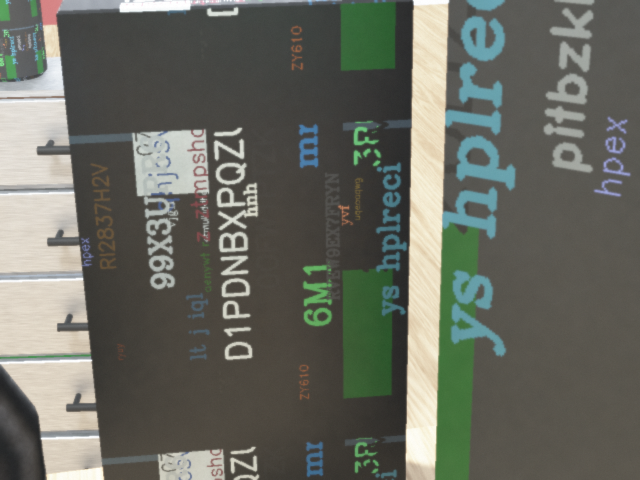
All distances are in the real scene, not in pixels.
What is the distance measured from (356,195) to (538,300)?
0.095 meters

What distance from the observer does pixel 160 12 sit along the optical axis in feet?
1.001

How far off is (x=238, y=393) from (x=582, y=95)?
0.541ft

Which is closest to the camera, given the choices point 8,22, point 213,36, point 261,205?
point 213,36

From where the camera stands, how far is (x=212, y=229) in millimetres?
330

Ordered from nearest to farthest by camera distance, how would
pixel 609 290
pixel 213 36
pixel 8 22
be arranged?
pixel 609 290 → pixel 213 36 → pixel 8 22

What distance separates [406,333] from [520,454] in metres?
0.091

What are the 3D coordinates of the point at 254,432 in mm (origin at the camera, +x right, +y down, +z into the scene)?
(-20, 60, 358)

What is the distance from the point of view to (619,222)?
232 millimetres

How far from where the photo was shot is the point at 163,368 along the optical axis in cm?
34.5

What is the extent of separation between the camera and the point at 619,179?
22.9 centimetres

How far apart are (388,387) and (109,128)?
11.8 centimetres

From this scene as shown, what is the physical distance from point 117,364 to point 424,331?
170.7 cm

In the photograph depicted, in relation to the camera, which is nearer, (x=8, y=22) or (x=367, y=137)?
(x=367, y=137)

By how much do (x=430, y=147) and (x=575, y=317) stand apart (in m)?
2.783

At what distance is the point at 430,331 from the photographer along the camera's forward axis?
2.027 m

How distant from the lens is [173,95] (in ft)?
1.030

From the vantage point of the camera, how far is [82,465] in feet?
5.016

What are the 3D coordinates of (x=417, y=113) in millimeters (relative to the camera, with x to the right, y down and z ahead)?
(281, -365, 3302)

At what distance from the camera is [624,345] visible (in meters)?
0.240

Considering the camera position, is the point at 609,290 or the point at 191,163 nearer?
the point at 609,290

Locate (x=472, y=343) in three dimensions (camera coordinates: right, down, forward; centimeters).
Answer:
(3.5, 2.4, 26.1)
